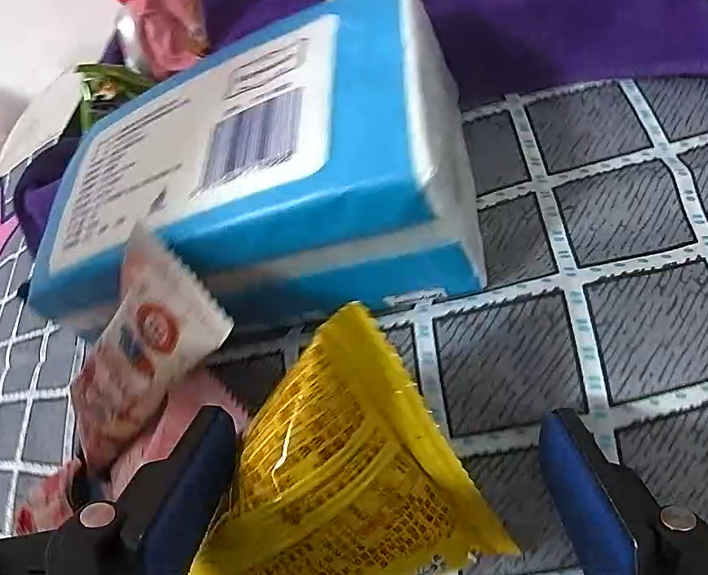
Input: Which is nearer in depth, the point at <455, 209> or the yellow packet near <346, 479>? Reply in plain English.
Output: Weighing the point at <455, 209> against the yellow packet near <346, 479> for camera distance, the nearer is the yellow packet near <346, 479>.
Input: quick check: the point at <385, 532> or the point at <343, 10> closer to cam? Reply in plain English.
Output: Weighing the point at <385, 532> against the point at <343, 10> for camera distance, the nearer is the point at <385, 532>.
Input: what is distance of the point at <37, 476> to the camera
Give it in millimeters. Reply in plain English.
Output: The camera sees the point at <37, 476> at a depth of 193 millimetres.
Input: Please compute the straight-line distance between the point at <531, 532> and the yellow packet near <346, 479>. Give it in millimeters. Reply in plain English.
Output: The yellow packet near <346, 479> lies at a distance from the point at <531, 532> of about 51 millimetres.
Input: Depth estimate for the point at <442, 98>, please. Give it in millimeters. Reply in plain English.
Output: The camera's distance to the point at <442, 98> comes out to 128 millimetres.
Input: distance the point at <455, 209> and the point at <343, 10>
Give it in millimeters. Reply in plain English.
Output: The segment joining the point at <455, 209> and the point at <343, 10> has a length of 73 millimetres.
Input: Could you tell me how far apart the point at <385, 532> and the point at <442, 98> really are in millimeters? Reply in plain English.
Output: Going straight from the point at <385, 532> to the point at <442, 98> covers 108 millimetres.
